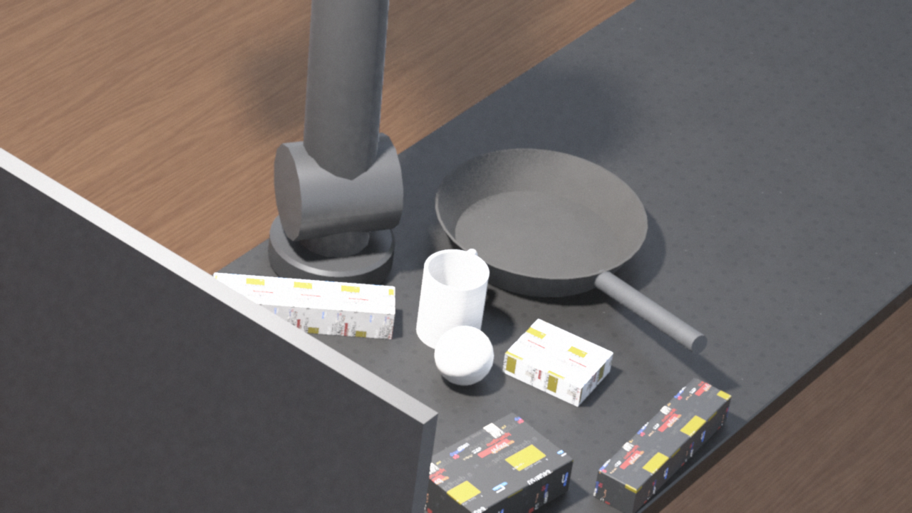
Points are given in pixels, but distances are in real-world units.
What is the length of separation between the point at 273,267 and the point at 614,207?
40.8cm

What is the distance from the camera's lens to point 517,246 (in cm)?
337.7

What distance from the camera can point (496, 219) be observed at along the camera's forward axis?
3.413 m

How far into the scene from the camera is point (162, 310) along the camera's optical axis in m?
2.686

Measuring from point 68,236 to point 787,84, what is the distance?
1.252 m

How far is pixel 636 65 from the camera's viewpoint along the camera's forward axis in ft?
12.132

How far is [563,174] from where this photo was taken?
136.16 inches

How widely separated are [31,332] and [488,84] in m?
2.377

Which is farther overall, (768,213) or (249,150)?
(249,150)

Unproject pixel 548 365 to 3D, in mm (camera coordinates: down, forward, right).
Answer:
(115, 3183, 98)

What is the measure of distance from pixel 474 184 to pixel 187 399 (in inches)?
31.01

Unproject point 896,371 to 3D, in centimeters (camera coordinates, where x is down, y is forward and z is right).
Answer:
(17.8, 464.0, 68.0)

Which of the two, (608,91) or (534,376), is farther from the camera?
(608,91)

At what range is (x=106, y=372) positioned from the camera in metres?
2.782

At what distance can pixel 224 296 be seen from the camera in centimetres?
263.3

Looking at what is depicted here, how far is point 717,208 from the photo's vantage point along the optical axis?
3483mm

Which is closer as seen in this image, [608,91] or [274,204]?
[608,91]
